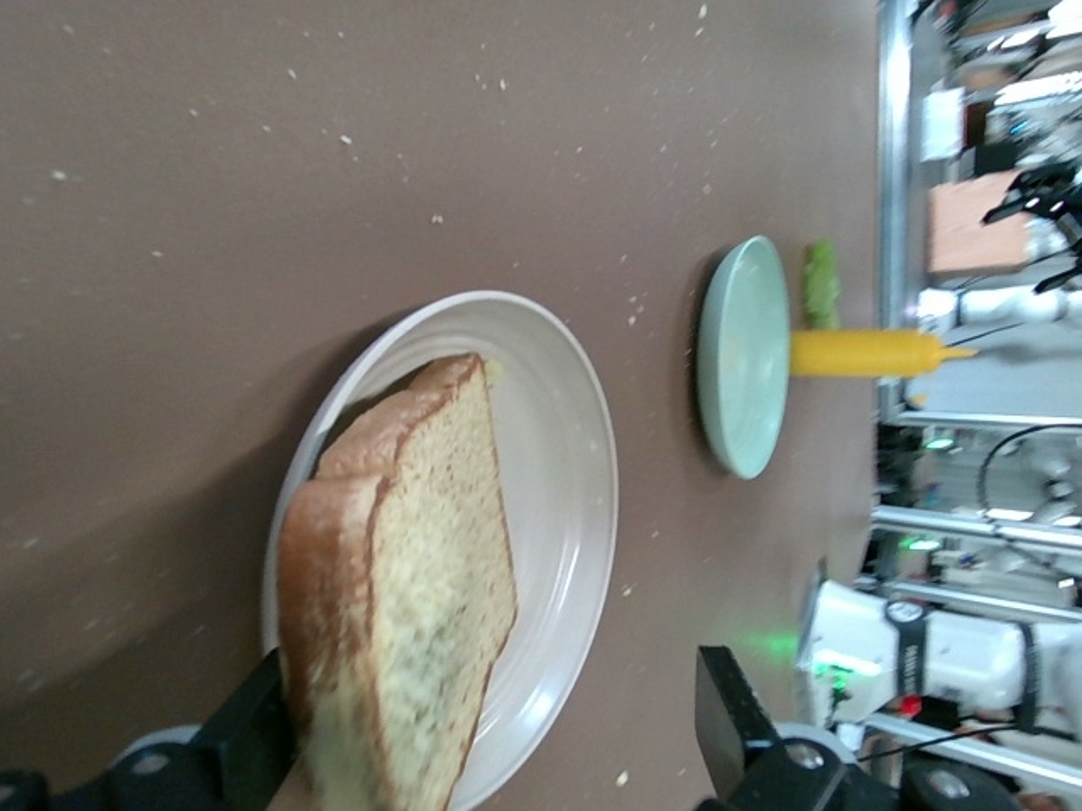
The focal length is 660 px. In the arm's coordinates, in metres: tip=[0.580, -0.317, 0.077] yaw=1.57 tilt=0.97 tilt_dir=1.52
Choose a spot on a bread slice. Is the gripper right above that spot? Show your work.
Bread slice: at (406, 576)
Where the gripper would land: (435, 636)
Gap right in the picture ≈ -0.012 m
Gap up in the picture ≈ 0.022 m
Picture right, in the arm's axes = (cos(yaw), sin(yaw)) = (cos(1.57), sin(1.57)) = (0.001, 1.000)
Picture up, in the arm's axes = (-sin(yaw), cos(yaw)) = (-1.000, 0.001)
Move = gap right × picture right + gap up × picture up = -0.012 × (0.001, 1.000) + 0.022 × (-1.000, 0.001) = (-0.022, -0.012) m
Target = tip + move = (0.580, -0.317) + (-0.022, -0.012) = (0.558, -0.329) m
Length of the move = √((-0.022)² + (-0.012)²) = 0.025 m
Lined up (within 0.02 m)? 0.025 ≥ 0.02, so no
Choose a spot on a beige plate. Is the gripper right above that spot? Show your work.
Beige plate: at (565, 424)
Where the gripper would land: (435, 636)
Gap right in the picture ≈ 0.140 m
Gap up in the picture ≈ 0.036 m
Picture right, in the arm's axes = (cos(yaw), sin(yaw)) = (cos(1.57), sin(1.57)) = (0.001, 1.000)
Picture up, in the arm's axes = (-sin(yaw), cos(yaw)) = (-1.000, 0.001)
Move = gap right × picture right + gap up × picture up = 0.140 × (0.001, 1.000) + 0.036 × (-1.000, 0.001) = (-0.036, 0.140) m
Target = tip + move = (0.580, -0.317) + (-0.036, 0.140) = (0.544, -0.177) m
Length of the move = √((-0.036)² + 0.140²) = 0.145 m
Lined up (within 0.02 m)? 0.145 ≥ 0.02, so no
